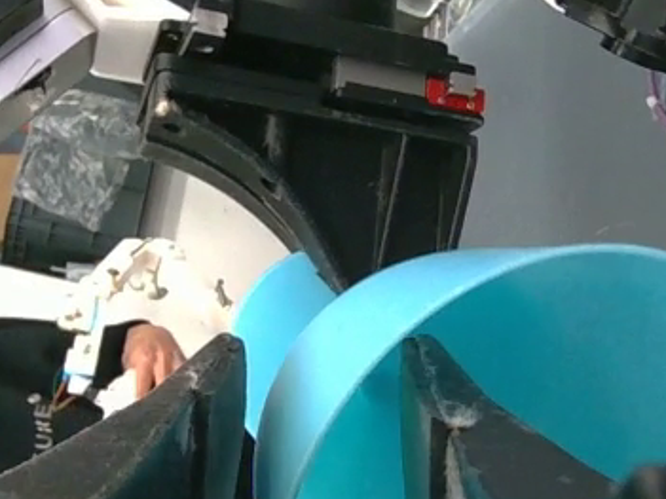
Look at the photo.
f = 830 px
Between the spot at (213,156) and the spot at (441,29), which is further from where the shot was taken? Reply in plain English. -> Between the spot at (441,29) and the spot at (213,156), the greater distance from the camera belongs to the spot at (441,29).
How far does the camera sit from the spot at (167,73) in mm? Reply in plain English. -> The spot at (167,73) has a depth from the camera of 232 mm.
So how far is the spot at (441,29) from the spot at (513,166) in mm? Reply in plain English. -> From the spot at (441,29) to the spot at (513,166) it is 326 mm.
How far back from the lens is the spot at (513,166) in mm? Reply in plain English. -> From where the picture was taken, the spot at (513,166) is about 798 mm away.
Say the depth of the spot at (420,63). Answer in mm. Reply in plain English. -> By my estimate, the spot at (420,63) is 246 mm from the camera.
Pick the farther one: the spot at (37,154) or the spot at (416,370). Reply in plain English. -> In terms of distance to the camera, between the spot at (37,154) and the spot at (416,370) the larger belongs to the spot at (37,154).
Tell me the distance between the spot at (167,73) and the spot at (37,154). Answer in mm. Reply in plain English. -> From the spot at (167,73) to the spot at (37,154) it is 2139 mm.
